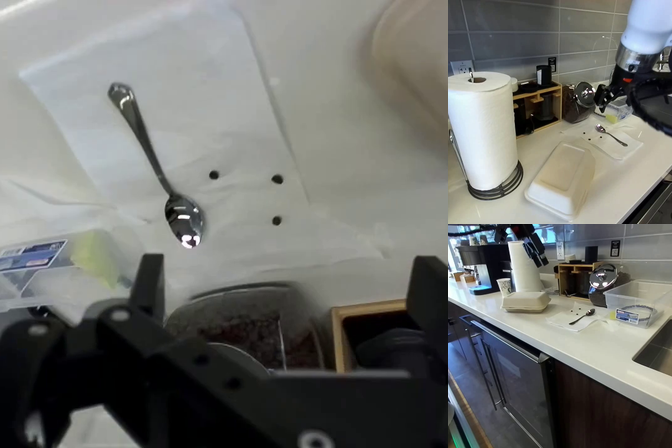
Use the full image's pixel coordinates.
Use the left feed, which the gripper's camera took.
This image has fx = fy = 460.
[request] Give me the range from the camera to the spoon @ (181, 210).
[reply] 42.3 cm.
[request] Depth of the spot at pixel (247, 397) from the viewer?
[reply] 8.0 cm.
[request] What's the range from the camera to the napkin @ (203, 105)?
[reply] 35.8 cm.
